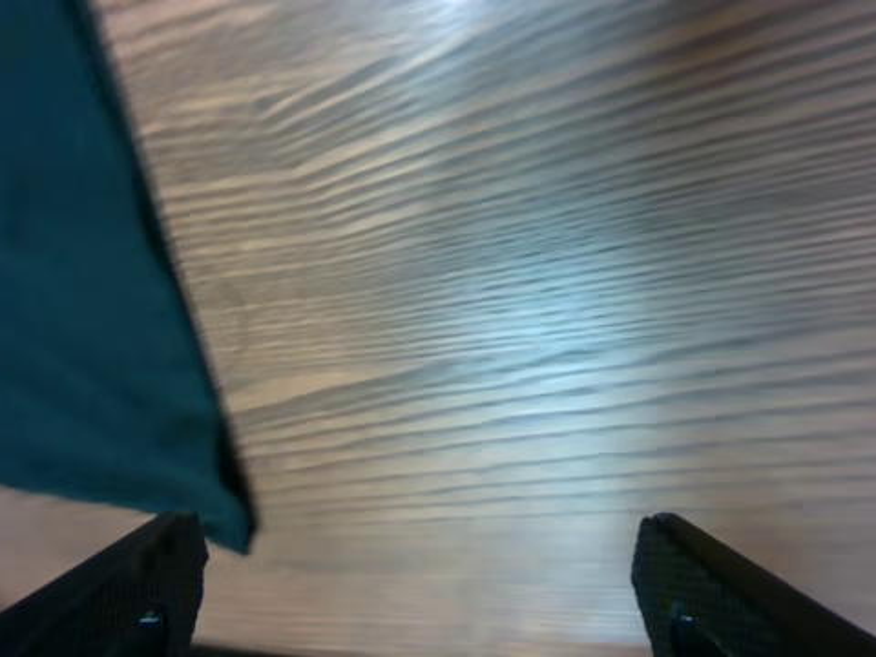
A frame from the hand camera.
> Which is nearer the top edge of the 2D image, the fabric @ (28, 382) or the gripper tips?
the fabric @ (28, 382)
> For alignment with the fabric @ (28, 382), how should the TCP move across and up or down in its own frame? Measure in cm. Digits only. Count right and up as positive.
(-17.1, -5.8)
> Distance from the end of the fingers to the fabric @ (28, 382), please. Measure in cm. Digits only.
23.5
